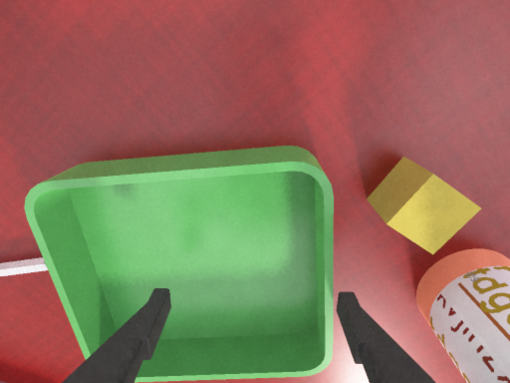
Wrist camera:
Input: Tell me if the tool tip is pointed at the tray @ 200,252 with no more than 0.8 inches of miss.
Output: no
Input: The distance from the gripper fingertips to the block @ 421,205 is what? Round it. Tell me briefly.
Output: Something like 3 inches.
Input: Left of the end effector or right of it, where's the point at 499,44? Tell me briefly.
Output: Confirmed: right.
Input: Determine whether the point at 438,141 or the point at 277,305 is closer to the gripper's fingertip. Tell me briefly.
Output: The point at 277,305 — that one's closer.
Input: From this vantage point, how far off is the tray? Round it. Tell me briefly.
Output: It's roughly 6 inches from the lens.
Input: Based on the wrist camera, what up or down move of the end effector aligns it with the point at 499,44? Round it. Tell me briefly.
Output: Nudge it 4 inches up.
